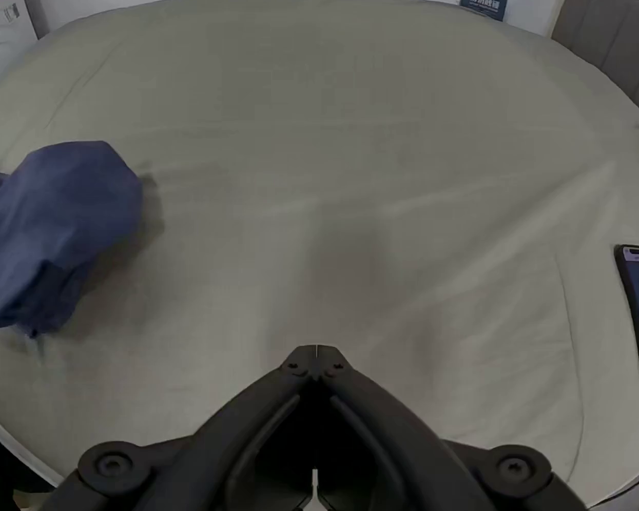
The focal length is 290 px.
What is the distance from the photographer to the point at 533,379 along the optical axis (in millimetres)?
152

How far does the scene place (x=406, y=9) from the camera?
515mm

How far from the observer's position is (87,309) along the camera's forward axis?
16.5 centimetres

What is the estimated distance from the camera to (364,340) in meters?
0.168

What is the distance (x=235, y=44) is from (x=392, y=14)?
37.0 cm

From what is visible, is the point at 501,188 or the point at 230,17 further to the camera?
the point at 230,17

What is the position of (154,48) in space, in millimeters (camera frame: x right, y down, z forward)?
(-292, -350, 367)

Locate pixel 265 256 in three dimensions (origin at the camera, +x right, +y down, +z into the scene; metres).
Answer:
(-0.036, 0.001, 0.191)

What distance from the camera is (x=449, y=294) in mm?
181

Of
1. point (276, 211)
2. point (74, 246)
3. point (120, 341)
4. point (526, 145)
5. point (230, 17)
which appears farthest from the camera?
point (230, 17)

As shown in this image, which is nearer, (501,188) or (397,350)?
(397,350)

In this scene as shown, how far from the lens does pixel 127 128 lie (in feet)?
0.830

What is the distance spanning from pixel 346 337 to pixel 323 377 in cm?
8.6

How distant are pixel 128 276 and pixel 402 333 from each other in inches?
7.38

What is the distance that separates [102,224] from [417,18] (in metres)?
0.691

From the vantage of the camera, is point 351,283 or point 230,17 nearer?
point 351,283

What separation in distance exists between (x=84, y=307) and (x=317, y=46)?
425mm

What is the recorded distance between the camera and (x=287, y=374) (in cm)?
8.5

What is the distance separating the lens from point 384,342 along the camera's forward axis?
0.549ft

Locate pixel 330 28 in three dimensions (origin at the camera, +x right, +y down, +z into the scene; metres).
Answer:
(0.019, -0.387, 0.398)

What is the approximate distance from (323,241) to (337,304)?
0.045 meters

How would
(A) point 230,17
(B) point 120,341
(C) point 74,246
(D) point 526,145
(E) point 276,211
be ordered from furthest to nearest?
(A) point 230,17 → (D) point 526,145 → (E) point 276,211 → (B) point 120,341 → (C) point 74,246

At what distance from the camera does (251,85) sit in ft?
0.950
